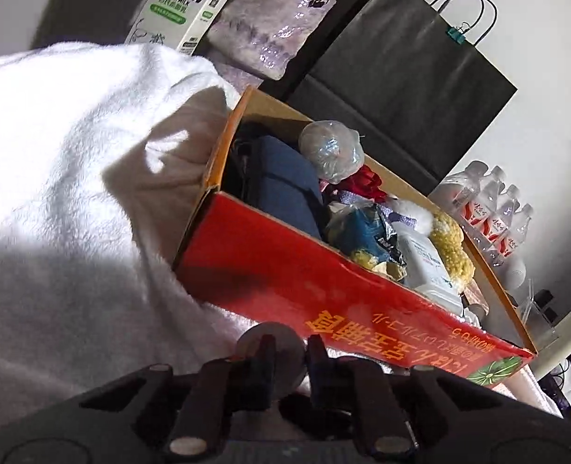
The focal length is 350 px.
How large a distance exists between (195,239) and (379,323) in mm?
119

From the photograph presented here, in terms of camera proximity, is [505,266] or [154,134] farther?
[505,266]

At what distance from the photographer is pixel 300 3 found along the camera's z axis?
368 mm

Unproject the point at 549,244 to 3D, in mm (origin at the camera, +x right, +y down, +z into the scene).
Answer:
(628, 17, 659)

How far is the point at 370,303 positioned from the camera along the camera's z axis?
190 millimetres

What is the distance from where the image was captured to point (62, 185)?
0.547 feet

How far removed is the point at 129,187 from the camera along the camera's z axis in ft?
0.627

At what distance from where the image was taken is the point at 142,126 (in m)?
0.215

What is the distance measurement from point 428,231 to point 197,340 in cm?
28.4

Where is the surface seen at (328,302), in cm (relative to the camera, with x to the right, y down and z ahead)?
(2.3, 3.9, 18.9)

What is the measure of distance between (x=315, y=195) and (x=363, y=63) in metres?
0.254

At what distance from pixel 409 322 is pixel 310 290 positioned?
0.070 meters

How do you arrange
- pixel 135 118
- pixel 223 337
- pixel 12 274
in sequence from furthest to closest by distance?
pixel 135 118
pixel 223 337
pixel 12 274

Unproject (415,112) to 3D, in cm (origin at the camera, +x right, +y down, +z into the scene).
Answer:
(18.0, -17.0, 44.6)

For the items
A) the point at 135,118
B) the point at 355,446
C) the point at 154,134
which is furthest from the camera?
the point at 154,134

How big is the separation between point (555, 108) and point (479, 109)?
0.275 meters

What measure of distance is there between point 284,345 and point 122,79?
21.5 cm

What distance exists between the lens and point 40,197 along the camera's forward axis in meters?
0.161

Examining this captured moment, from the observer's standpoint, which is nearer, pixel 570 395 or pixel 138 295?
pixel 138 295

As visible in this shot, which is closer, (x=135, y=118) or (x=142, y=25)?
(x=135, y=118)

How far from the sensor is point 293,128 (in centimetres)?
35.7

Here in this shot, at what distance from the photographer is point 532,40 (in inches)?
17.68

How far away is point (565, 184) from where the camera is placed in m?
0.583
